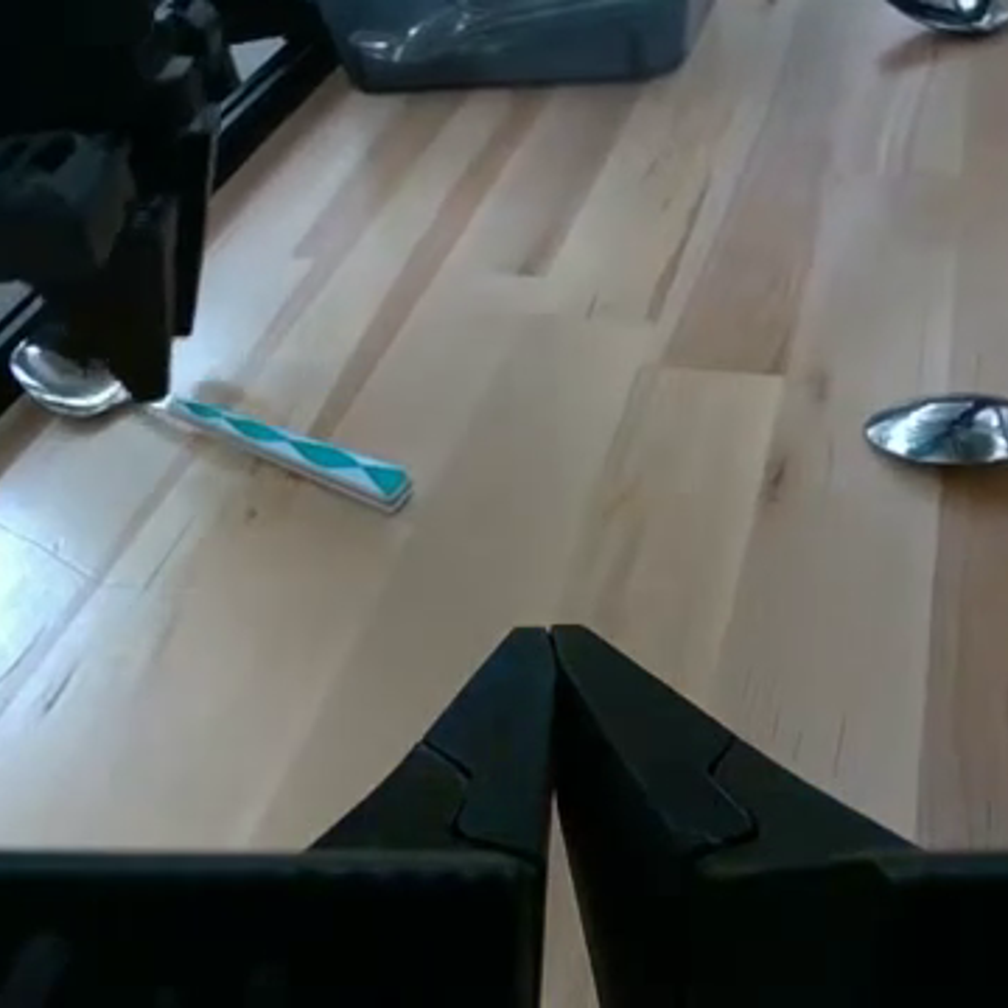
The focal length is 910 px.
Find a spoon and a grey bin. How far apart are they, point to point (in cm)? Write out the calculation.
Spoon: pixel (945, 429), depth ≈ 23.8 cm
Grey bin: pixel (415, 43), depth ≈ 44.8 cm
Gap across the image ≈ 26.0 cm
Depth gap = 44.8 - 23.8 = 21.0 cm
Distance = sqrt(gap across the image^2 + depth gap^2) = sqrt(26.0^2 + 21.0^2) = 33.4 cm
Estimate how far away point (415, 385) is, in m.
0.302
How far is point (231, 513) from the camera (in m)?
0.278
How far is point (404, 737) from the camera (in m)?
0.214
